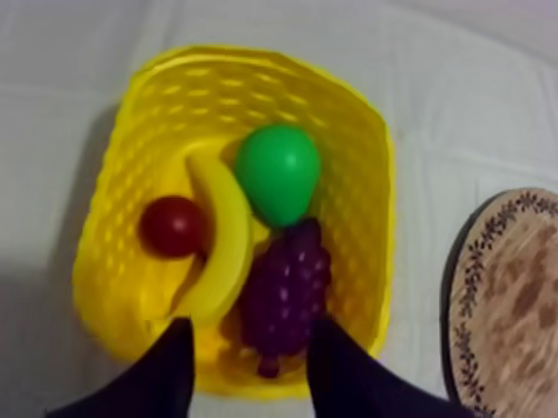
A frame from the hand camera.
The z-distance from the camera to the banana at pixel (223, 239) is 314 millimetres.
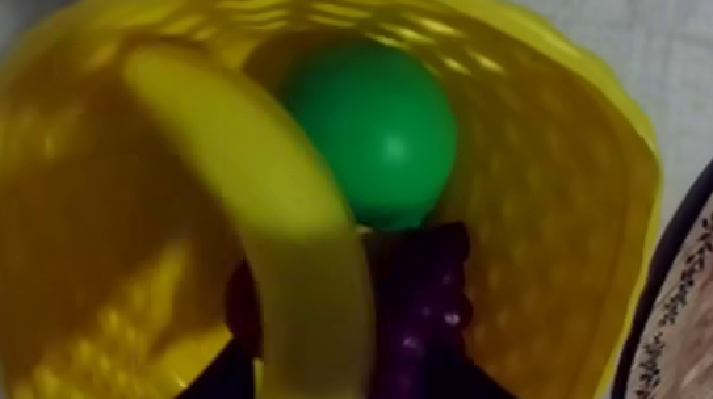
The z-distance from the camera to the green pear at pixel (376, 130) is 160 millimetres.
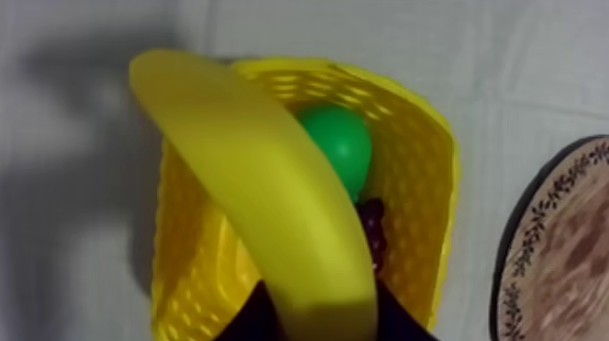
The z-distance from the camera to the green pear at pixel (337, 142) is 298 millimetres.
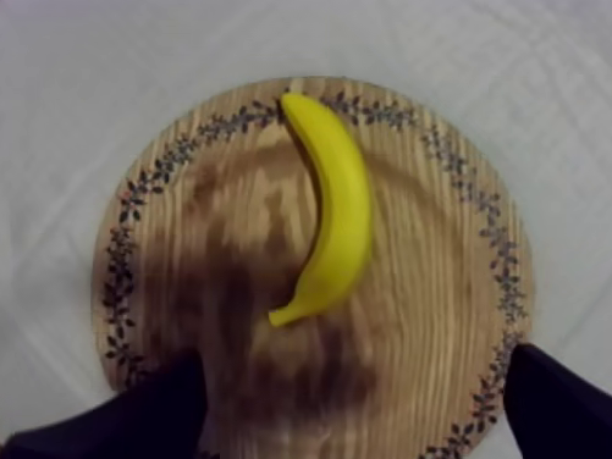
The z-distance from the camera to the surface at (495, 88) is 339 millimetres.
